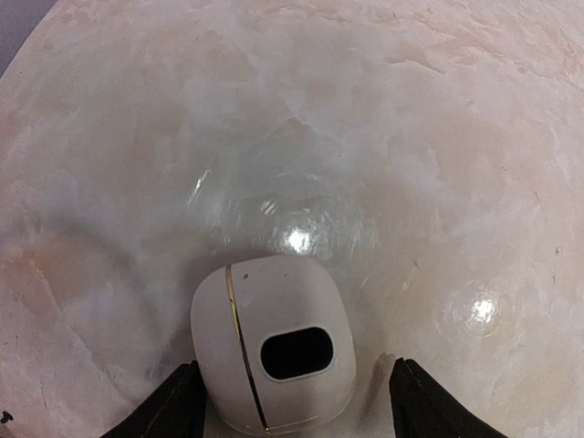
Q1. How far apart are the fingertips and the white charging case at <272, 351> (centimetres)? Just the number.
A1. 2.1

